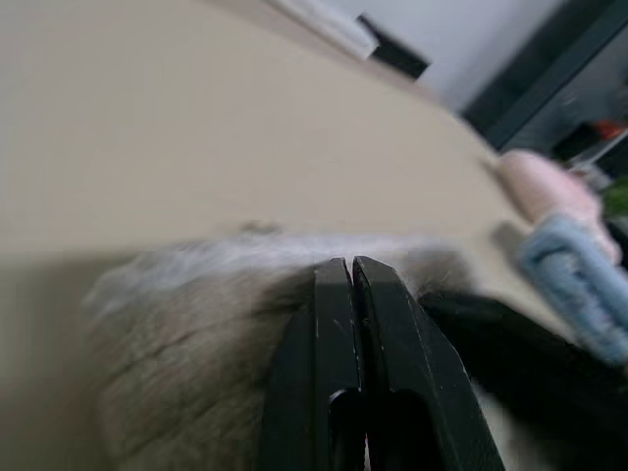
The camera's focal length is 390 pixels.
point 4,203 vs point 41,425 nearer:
point 41,425
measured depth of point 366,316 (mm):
72
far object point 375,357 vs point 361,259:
point 361,259
